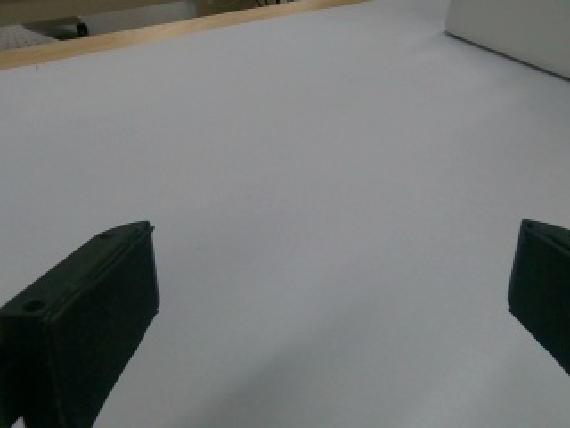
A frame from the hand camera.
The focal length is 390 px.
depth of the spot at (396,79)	13 in
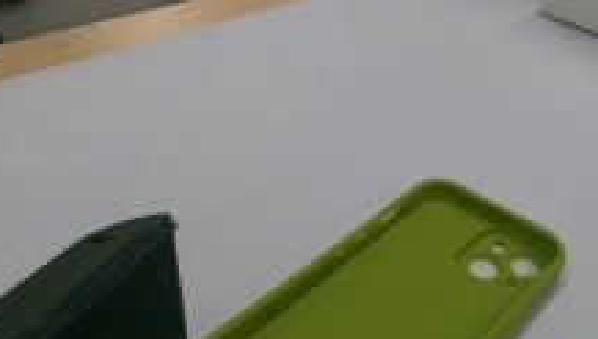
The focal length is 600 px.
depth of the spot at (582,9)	17 in
